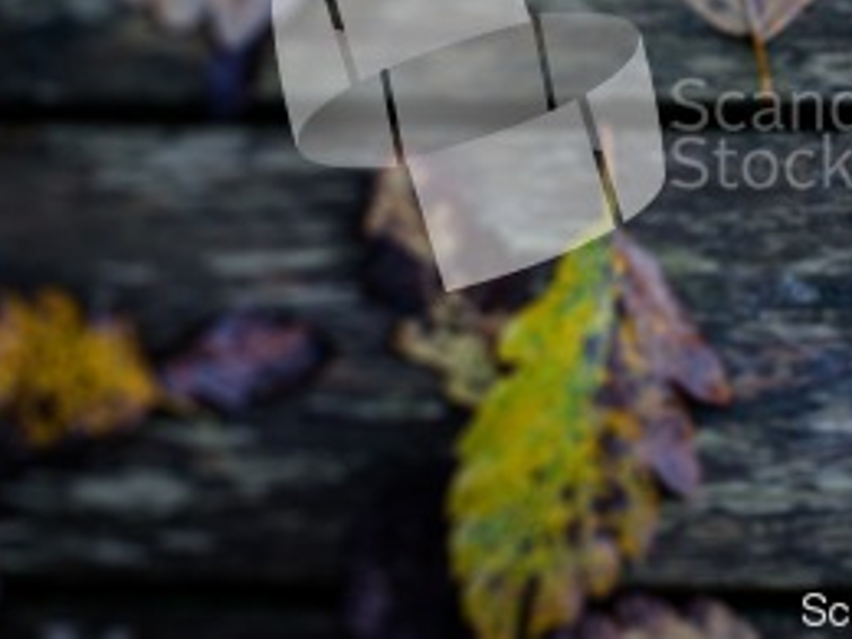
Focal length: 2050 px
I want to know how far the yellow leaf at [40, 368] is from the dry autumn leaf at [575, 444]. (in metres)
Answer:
Around 0.134 metres.
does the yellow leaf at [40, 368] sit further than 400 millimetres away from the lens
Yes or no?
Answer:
yes
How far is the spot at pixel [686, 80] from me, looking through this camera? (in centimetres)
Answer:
Somewhere near 50.6 centimetres.
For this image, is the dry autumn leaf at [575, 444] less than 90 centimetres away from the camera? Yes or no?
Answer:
yes
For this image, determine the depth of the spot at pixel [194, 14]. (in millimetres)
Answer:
Estimated at 510 millimetres.
